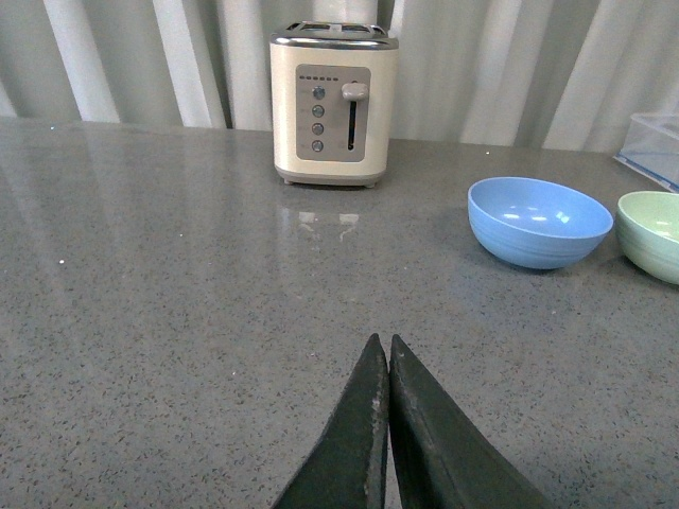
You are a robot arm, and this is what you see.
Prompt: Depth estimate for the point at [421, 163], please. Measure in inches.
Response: 26.4

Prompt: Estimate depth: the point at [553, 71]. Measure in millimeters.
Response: 718

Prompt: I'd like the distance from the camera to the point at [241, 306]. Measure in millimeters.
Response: 348

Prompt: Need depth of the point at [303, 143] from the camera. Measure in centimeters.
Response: 51.4

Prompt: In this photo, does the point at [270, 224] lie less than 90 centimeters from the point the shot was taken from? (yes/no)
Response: Yes.

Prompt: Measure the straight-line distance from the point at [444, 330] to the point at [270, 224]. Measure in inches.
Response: 9.1

